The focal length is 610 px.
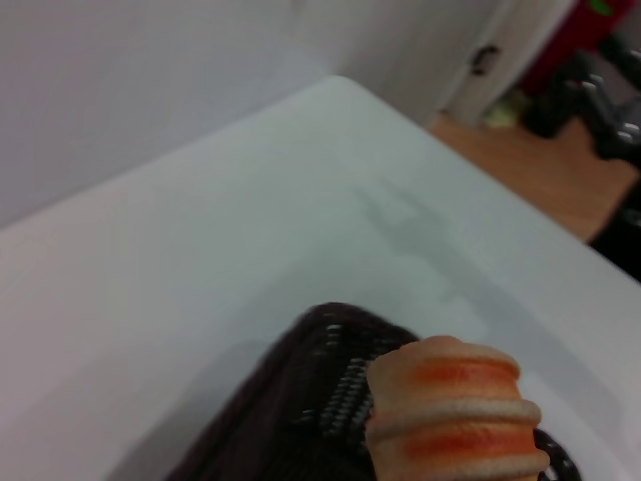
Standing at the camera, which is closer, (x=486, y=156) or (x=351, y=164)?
(x=351, y=164)

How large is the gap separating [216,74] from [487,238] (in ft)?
1.32

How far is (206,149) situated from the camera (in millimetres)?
740

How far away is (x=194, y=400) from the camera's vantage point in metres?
0.52

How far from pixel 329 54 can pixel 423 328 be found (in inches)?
17.01

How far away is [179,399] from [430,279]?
1.089 feet

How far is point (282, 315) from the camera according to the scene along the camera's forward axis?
0.61m

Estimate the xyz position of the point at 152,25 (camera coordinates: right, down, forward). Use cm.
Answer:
(-14.0, -18.9, 53.5)

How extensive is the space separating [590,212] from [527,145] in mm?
351

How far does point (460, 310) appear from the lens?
0.70 meters

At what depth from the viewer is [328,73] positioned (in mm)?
918

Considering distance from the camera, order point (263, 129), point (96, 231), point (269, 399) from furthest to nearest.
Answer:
point (263, 129), point (96, 231), point (269, 399)

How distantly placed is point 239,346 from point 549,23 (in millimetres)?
1849

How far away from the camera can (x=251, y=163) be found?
75.2 centimetres

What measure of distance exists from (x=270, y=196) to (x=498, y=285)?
297 millimetres

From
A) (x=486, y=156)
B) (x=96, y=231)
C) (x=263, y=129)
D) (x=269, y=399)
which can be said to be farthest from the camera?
(x=486, y=156)

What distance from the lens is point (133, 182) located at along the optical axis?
661 mm

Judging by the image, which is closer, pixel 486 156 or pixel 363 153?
pixel 363 153

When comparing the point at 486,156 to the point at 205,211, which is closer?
the point at 205,211

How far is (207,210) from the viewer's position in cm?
67.2

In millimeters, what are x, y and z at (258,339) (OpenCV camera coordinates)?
(-52, 91, 580)

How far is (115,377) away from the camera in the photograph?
50.9 cm

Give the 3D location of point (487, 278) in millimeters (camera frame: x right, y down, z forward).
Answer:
(212, 43, 750)
